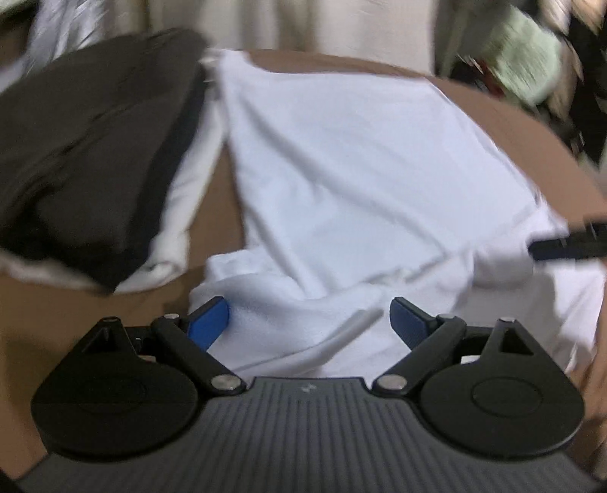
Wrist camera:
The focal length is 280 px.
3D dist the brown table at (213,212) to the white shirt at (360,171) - 17.8 cm
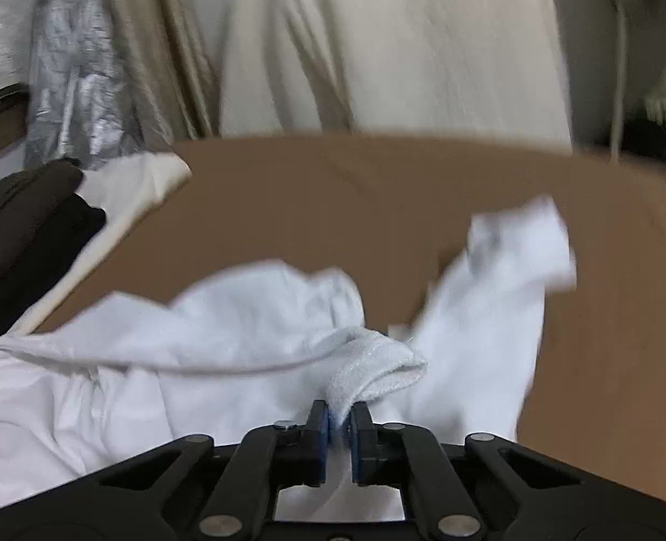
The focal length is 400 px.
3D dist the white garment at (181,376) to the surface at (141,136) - 117.6 cm
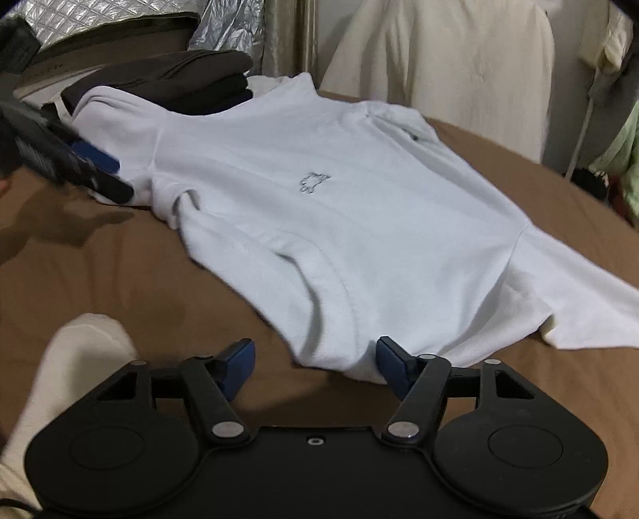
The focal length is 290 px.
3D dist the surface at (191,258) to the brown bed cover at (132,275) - 5.5 cm
